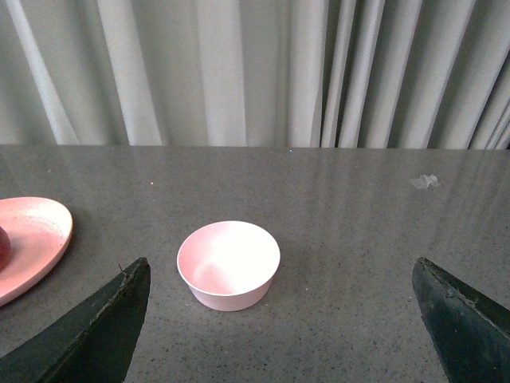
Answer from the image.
### With depth held fixed, what translation aligns the gripper with the bowl @ (229,267)? Roughly is fine.
Left 4 centimeters, down 22 centimeters

### How much further along its pointing direction must the tool tip go to reach the level of the bowl @ (229,267)? Roughly is fine.
23 centimeters

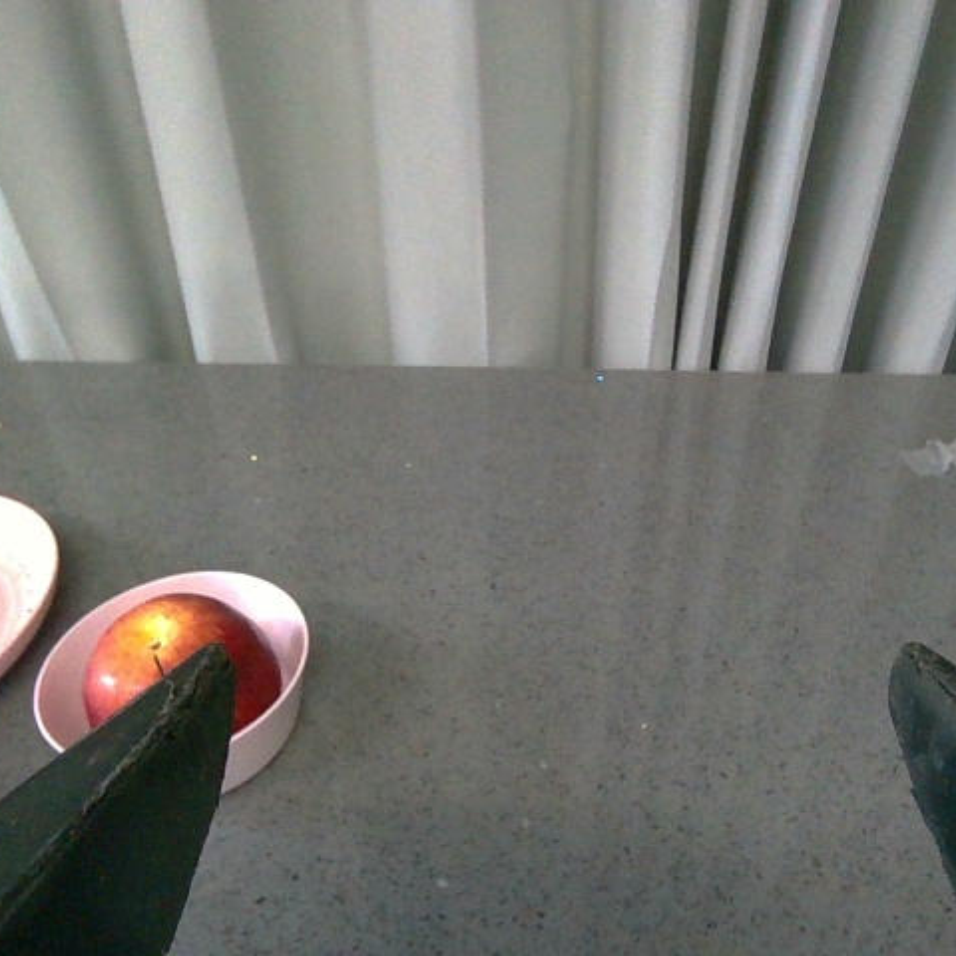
### How much further along its pointing direction must the tool tip go to reach the level of the apple @ (158,650)? Roughly is fine.
17 centimeters

